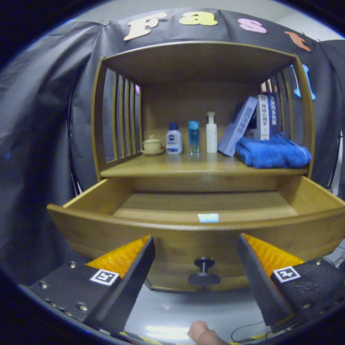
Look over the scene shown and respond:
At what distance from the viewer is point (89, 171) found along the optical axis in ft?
2.323

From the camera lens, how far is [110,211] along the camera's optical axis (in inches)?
14.79

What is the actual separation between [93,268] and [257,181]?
48.5cm

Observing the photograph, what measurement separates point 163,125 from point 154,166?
0.346m

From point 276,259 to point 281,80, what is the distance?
0.580 metres

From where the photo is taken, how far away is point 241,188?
45.9 cm

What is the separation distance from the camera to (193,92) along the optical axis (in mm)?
600

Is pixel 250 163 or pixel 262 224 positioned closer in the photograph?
pixel 262 224

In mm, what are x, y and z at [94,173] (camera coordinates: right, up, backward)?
(-387, 0, -715)

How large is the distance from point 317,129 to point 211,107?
0.617 metres

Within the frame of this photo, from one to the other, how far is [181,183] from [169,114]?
371 mm

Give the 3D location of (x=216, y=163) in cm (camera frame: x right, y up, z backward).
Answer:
(11.3, 2.6, -39.6)

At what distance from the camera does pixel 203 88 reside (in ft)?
1.931

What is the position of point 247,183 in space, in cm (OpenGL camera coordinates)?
(23.2, -3.9, -44.7)

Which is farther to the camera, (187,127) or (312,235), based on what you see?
(187,127)

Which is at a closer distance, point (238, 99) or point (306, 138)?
point (306, 138)

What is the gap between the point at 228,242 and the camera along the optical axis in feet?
0.469

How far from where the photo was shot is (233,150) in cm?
48.2

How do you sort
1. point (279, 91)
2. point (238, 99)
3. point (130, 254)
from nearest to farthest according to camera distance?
point (130, 254), point (279, 91), point (238, 99)

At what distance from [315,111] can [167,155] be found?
2.780ft

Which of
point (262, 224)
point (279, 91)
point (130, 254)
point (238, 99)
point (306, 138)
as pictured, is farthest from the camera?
point (238, 99)

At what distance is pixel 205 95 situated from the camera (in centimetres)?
59.8

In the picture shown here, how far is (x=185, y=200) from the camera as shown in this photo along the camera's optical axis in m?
0.451
